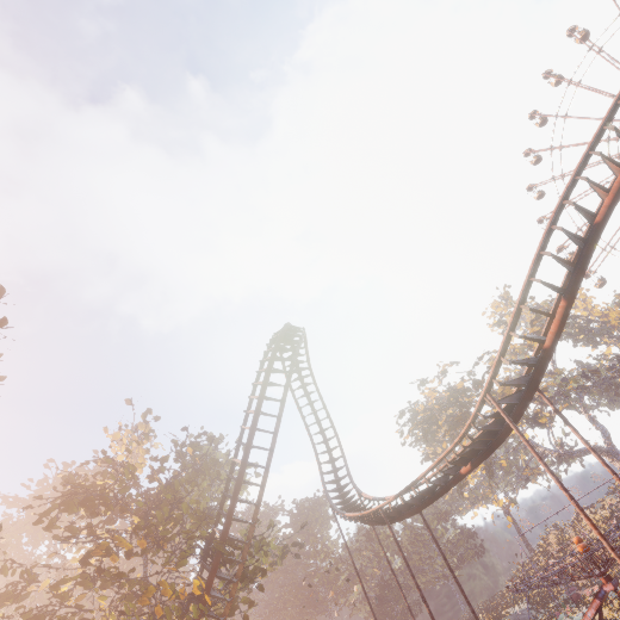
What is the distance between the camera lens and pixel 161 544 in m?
22.1

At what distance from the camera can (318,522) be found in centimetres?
7227

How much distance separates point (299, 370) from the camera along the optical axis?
1319 inches

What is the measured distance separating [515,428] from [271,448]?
44.5ft

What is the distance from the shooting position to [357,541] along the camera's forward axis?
71.4 metres

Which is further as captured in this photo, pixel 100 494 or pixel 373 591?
pixel 373 591

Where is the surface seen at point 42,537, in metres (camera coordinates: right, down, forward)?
(-37.10, 31.42, 58.10)

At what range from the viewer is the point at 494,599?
57.3 meters

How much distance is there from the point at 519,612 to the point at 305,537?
37.8m

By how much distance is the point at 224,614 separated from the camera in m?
21.0

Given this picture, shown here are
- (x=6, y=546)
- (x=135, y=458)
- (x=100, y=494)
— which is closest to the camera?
(x=100, y=494)

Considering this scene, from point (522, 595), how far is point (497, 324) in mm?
36993

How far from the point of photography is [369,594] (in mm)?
74693

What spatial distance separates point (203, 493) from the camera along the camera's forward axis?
26.6 meters

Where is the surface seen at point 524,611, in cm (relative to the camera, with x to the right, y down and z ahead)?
(2244, 3111, 4089)

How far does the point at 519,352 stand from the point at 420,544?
41762 mm

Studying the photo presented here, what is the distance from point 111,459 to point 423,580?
69.5 meters

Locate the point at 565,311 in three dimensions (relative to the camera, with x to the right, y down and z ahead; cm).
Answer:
(843, 3, 1210)

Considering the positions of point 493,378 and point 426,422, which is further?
point 426,422

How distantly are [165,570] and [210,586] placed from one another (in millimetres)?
58710

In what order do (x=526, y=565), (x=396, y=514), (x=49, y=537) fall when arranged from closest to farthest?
1. (x=396, y=514)
2. (x=526, y=565)
3. (x=49, y=537)

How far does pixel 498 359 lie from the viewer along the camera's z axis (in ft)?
42.9

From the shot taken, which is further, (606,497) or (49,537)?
(49,537)
